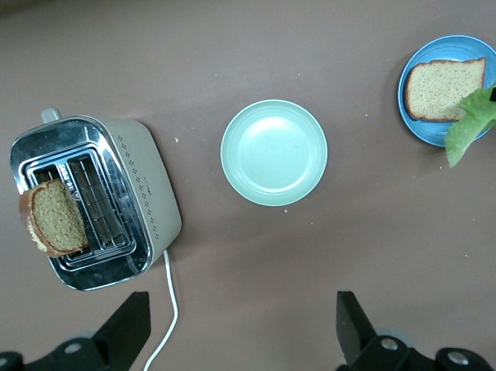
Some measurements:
With the gripper as reference, the toaster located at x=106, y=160 sits to the left.
From the wrist cam's viewpoint, getting the tool on the toaster means going up.
Counting only the direction the gripper points, the toaster is ahead of the jaw tips by 27.9 cm.
